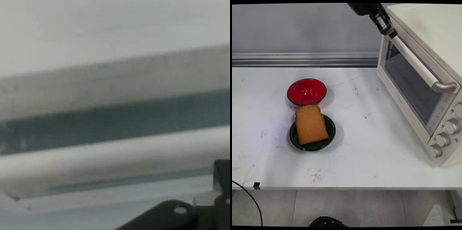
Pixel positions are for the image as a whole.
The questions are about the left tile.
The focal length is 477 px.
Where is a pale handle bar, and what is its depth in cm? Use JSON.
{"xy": [122, 158], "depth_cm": 25.0}
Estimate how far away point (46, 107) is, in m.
0.291
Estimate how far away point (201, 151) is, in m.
0.247
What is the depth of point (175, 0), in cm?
27.2
